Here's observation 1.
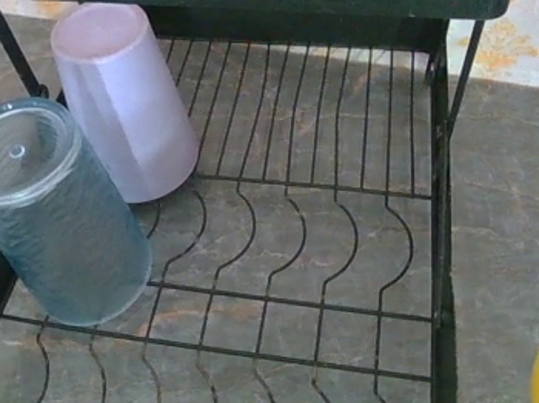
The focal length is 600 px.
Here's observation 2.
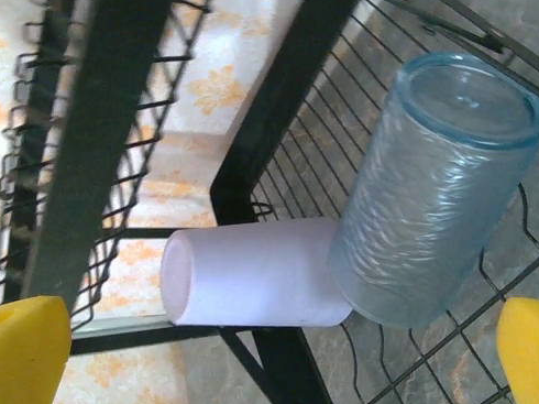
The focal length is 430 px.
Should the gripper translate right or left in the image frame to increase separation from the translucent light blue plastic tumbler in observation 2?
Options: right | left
left
